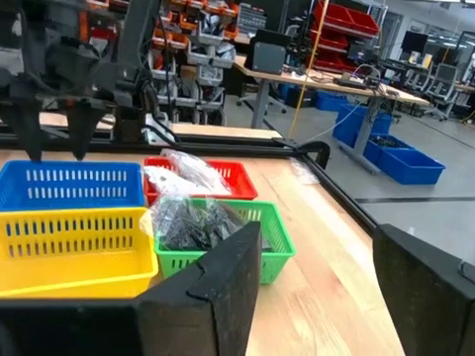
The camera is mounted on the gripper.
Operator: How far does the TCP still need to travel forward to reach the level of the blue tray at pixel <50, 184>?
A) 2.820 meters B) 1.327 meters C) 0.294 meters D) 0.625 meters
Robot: C)
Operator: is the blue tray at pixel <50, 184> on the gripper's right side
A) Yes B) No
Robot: B)
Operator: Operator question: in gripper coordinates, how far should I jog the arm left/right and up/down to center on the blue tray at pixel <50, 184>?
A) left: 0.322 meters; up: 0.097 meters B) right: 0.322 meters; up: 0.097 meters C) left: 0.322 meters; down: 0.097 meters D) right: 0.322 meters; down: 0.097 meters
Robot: C)
